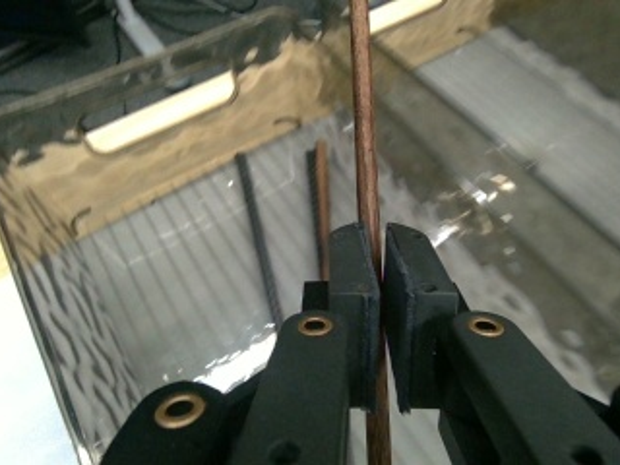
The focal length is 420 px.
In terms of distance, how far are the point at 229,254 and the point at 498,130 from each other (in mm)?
192

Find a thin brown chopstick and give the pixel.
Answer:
(363,136)

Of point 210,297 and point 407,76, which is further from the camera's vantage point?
point 210,297

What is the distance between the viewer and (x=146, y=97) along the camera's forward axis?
22.5cm

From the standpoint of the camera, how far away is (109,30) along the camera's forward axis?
4.599 ft

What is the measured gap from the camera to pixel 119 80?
0.663 ft

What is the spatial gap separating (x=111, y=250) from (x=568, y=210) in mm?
223

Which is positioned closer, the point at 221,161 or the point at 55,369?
the point at 55,369

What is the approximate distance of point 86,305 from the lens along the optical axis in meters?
0.196

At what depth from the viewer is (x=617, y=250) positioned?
144 millimetres

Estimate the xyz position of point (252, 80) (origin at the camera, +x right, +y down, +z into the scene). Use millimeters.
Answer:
(-32, -86, 240)

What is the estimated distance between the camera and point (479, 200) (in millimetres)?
179

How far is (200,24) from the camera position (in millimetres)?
1420

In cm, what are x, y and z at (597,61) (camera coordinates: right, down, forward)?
(19.5, -11.7, 27.1)

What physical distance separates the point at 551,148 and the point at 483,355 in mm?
252

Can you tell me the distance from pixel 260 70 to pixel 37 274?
15.0 centimetres

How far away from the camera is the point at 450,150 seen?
0.182 meters

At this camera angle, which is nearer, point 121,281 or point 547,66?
point 121,281
